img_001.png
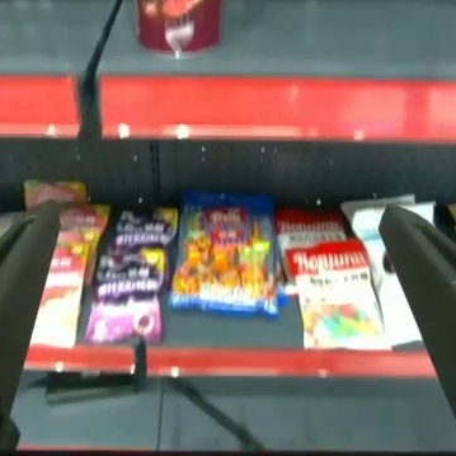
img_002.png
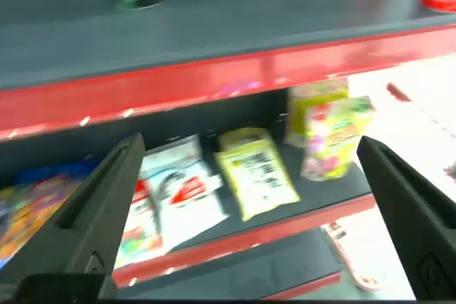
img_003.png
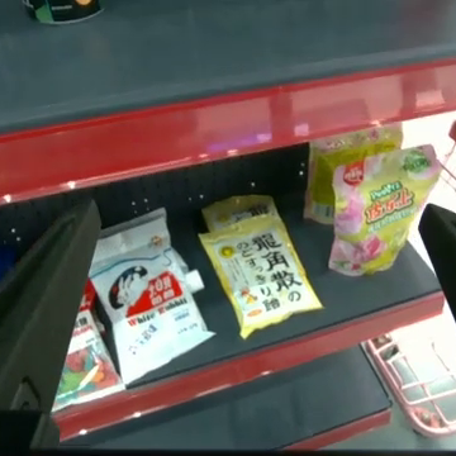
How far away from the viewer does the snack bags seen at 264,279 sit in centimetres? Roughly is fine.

62cm.

